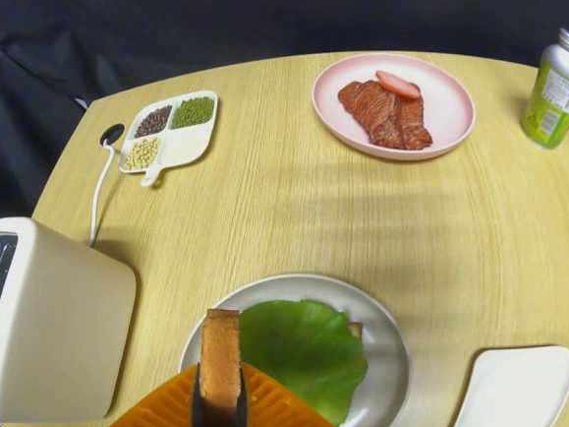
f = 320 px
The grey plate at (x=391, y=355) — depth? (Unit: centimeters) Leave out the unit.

23.9

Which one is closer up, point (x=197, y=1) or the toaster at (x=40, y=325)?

toaster at (x=40, y=325)

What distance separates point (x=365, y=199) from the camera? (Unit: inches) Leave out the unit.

13.3

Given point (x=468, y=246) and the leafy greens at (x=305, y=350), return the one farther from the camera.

point (x=468, y=246)

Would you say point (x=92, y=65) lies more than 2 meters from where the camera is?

no

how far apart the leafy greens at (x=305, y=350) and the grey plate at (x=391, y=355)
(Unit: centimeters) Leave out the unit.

7.7

